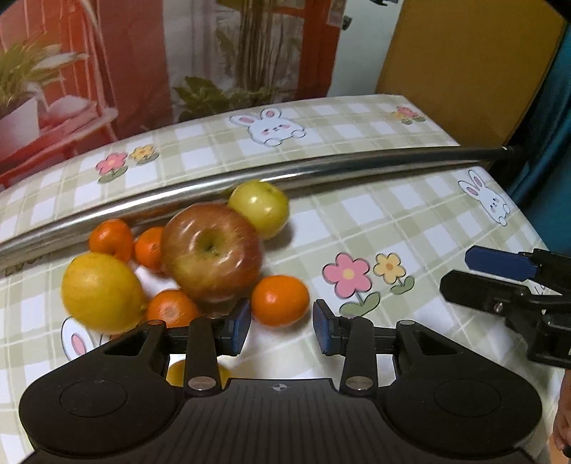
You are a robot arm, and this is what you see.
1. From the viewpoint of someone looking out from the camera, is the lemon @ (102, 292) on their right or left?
Left.
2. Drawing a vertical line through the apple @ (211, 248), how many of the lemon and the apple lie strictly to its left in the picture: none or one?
One.
